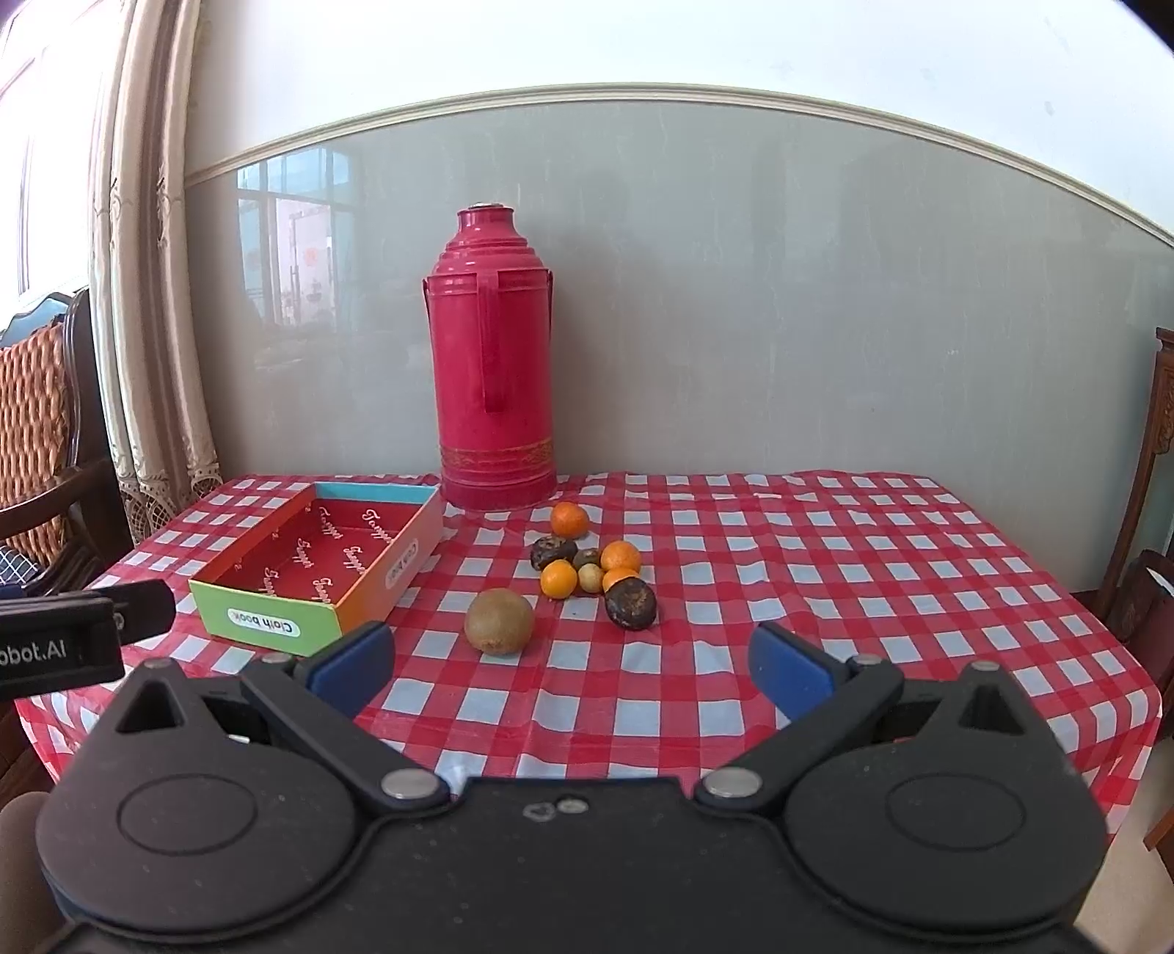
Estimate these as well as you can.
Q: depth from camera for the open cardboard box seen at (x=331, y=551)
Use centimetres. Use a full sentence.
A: The camera is separated from the open cardboard box seen at (x=331, y=551) by 55.6 cm.
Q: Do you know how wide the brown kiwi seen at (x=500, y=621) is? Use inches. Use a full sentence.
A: The brown kiwi seen at (x=500, y=621) is roughly 2.1 in across.
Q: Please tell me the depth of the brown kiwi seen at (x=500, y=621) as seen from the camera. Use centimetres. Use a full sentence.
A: The brown kiwi seen at (x=500, y=621) lies at roughly 39.5 cm from the camera.
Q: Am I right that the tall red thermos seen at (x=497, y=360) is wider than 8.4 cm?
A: yes
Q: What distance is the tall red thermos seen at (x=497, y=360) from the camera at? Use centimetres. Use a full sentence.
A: The camera is separated from the tall red thermos seen at (x=497, y=360) by 58.3 cm.
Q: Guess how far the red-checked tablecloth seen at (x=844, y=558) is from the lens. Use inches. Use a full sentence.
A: The red-checked tablecloth seen at (x=844, y=558) is at a depth of 20.4 in.
